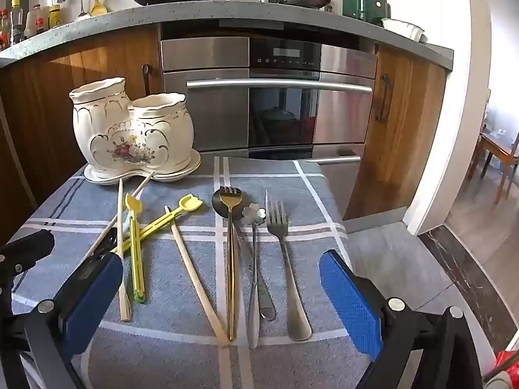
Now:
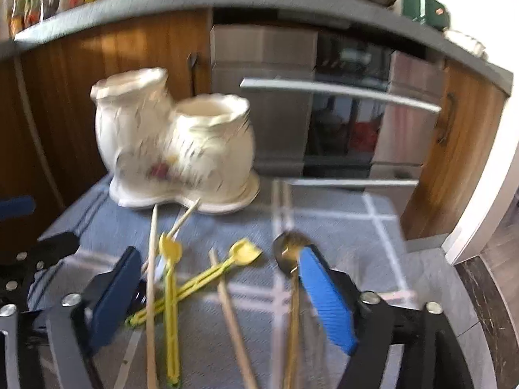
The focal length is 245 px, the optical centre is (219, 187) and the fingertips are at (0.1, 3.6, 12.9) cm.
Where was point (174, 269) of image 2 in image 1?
[137, 218]
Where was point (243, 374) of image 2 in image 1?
[194, 286]
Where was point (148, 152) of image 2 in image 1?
[114, 135]
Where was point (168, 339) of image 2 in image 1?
[134, 264]
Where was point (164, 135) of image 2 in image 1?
[124, 122]
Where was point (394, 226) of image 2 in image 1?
[321, 181]
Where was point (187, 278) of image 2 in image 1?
[147, 224]
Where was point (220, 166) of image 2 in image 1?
[166, 143]
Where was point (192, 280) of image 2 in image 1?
[151, 224]
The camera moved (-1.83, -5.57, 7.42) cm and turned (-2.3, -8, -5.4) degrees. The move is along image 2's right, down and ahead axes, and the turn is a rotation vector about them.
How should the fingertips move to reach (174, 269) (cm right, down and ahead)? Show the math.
Same point in image 1: (137, 218)
Lens distortion: small
Without the rotation = (137, 218) rotated by (2.3, 8, 5.4) degrees = (172, 201)
Disparity in y = 201 - 269 = -68 px
Pixels from centre = 201 - 187 = 14 px
Depth = (focal length * move down - pixels from centre * move ahead) / disparity = (245 * (-5.57) - 14 * 7.42) / (-68) = (-1364.65 - 103.88) / (-68) = -1468.53 / (-68) = 21.6 cm
Right of the camera: about -4.1 cm
Down from the camera: about 7.6 cm
From the fingertips = (right, down, depth) - fingertips = (-4.1, 7.6, 21.6) - (0.1, 3.6, 12.9) = (-4.2, 4.0, 8.7) cm
If I closed now, would that point be between the fingertips? no
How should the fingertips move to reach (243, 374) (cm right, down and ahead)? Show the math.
Same point in image 1: (194, 286)
Lens distortion: too large to triangulate
Depth: about 13.8 cm
Right of the camera: about 1.7 cm
Down from the camera: about 13.5 cm
From the fingertips = (right, down, depth) - fingertips = (1.7, 13.5, 13.8) - (0.1, 3.6, 12.9) = (1.6, 9.9, 0.9) cm
If I closed now, would that point be between the fingertips? no
